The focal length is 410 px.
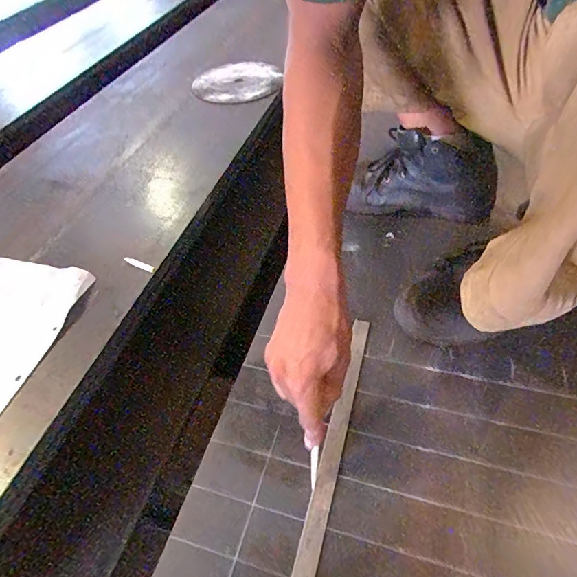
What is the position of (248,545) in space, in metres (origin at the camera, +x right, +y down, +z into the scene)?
(-0.039, 0.248, 0.393)

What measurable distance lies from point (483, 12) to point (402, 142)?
0.193 meters

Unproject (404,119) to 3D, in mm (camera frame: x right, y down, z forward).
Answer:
(170, -247, 597)

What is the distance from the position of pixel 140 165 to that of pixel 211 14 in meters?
0.609

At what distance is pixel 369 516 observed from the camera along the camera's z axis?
0.407 meters

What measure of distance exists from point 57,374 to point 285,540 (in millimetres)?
383

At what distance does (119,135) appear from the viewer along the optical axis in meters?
1.030

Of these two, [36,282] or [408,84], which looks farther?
[36,282]

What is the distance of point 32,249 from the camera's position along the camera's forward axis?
0.712 metres

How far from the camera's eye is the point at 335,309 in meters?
0.349

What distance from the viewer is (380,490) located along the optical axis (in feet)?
1.385

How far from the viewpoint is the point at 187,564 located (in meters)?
0.382

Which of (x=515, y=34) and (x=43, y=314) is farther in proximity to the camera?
(x=43, y=314)

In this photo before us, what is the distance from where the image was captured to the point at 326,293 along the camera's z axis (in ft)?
1.144

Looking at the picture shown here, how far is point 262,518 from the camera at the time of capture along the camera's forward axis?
0.408 metres

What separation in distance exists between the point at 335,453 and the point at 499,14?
51.2cm

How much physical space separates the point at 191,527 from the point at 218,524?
0.084ft

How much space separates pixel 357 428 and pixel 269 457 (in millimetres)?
103

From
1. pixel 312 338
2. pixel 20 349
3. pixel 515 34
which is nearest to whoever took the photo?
pixel 312 338

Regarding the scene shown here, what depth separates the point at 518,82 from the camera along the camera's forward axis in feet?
1.510

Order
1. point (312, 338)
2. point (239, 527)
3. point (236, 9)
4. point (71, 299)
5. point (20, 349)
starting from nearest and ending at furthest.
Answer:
point (312, 338)
point (239, 527)
point (20, 349)
point (71, 299)
point (236, 9)

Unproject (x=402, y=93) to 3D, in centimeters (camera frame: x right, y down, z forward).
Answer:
(16.1, -27.4, 57.3)

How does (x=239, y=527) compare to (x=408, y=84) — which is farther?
(x=408, y=84)
